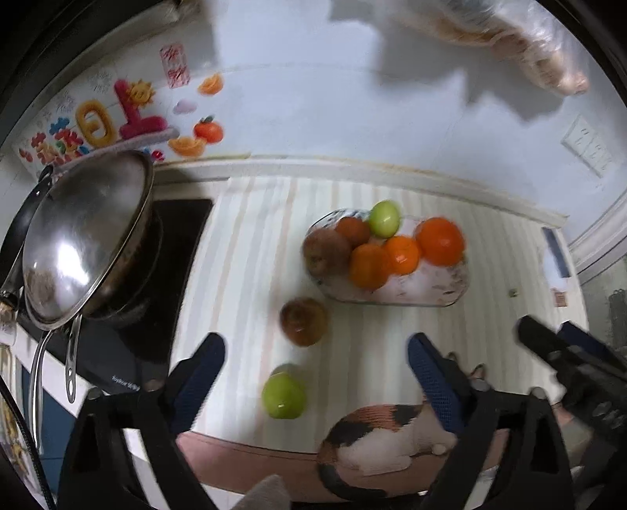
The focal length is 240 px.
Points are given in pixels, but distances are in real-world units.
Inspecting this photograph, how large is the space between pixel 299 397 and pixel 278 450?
0.098 meters

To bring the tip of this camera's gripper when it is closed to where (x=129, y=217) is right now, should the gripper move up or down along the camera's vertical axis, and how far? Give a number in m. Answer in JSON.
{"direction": "up", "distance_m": 0.094}

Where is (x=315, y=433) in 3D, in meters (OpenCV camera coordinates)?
(0.000, 0.225, 0.267)

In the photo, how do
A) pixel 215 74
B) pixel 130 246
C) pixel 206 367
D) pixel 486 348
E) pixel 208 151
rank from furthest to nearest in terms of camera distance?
pixel 208 151 → pixel 486 348 → pixel 215 74 → pixel 130 246 → pixel 206 367

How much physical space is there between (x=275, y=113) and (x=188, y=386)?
0.400 m

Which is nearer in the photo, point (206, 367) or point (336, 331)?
point (206, 367)

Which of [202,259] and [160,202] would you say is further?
[160,202]

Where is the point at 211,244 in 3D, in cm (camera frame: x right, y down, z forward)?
(-17.9, -3.7, 38.7)

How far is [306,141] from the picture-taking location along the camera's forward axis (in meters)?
0.392

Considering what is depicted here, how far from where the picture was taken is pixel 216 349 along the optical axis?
0.096 metres

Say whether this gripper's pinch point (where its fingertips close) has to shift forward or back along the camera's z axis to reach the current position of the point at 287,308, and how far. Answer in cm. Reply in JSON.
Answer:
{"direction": "forward", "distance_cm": 16.0}

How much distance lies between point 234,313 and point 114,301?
0.193 meters

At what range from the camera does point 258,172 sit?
1.467 feet

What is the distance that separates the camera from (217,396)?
0.282 meters

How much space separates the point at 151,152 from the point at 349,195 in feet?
1.438

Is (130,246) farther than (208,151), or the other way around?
(208,151)

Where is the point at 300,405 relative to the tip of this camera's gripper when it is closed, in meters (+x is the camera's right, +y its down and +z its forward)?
(-0.017, 0.132, 0.123)

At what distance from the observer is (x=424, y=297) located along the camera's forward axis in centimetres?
34.3

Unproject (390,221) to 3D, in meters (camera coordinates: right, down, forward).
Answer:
(0.113, -0.066, 0.344)

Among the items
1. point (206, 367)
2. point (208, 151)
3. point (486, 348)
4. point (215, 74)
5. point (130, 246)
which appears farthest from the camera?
point (208, 151)

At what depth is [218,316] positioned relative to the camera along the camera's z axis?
33.4 cm

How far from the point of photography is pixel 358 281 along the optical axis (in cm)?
32.2

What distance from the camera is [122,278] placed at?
0.243 m

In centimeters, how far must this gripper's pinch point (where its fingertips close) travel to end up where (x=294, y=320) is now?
15.5

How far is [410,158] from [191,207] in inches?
17.17

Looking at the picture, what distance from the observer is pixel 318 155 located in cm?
42.0

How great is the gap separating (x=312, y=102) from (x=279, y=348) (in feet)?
1.234
